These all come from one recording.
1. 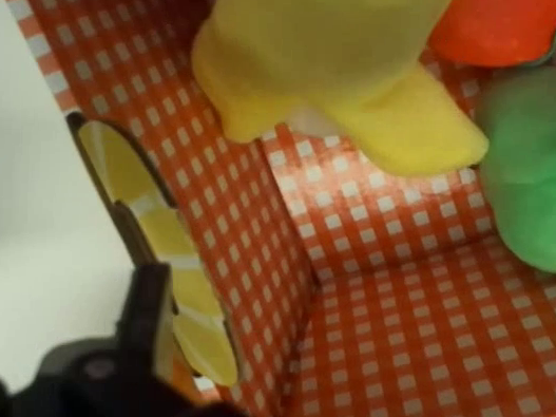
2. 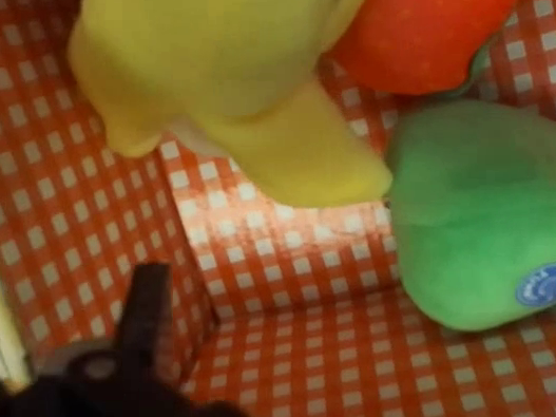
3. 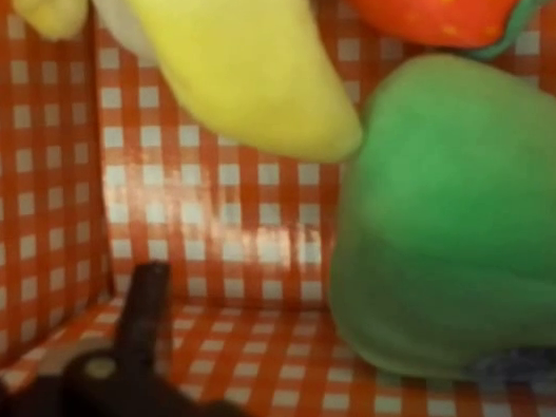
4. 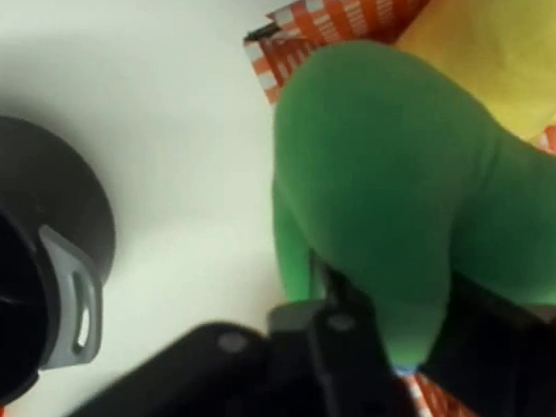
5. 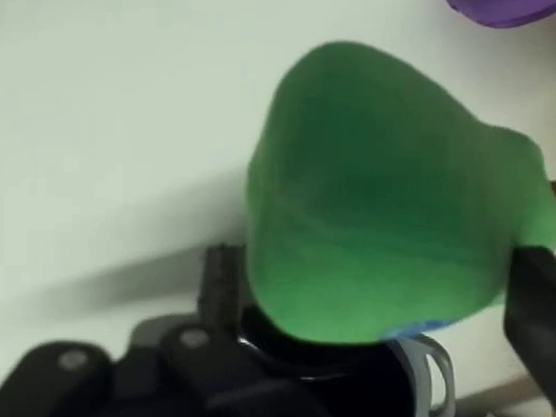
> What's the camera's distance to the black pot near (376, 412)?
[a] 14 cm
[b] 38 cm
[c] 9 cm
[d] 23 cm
b
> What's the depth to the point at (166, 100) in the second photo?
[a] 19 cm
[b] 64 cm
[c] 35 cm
a
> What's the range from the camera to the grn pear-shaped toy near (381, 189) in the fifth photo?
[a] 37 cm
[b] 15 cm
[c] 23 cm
b
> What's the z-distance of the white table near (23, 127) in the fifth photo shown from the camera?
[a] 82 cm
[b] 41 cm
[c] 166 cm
b
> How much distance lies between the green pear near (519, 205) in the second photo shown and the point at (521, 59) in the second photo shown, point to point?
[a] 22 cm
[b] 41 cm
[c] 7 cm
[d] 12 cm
c
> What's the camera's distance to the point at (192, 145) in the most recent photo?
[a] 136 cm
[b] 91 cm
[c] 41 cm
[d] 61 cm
c
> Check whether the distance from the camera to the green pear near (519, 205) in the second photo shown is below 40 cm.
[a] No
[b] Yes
b
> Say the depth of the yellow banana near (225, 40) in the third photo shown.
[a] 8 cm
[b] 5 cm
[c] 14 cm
c
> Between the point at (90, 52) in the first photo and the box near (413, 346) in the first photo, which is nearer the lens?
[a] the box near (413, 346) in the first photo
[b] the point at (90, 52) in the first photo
b
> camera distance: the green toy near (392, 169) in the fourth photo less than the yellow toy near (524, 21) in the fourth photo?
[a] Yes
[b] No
a
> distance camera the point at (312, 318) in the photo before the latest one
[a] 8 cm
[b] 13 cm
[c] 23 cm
b
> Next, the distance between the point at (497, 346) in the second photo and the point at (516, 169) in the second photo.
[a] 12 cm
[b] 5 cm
b
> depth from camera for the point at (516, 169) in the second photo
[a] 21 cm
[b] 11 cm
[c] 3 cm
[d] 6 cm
a
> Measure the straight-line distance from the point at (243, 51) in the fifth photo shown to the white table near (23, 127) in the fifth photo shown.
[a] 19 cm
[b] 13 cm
b
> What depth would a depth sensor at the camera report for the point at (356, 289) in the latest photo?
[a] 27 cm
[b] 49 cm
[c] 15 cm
c
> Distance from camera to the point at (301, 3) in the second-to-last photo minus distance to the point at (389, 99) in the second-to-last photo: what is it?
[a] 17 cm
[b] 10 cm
b
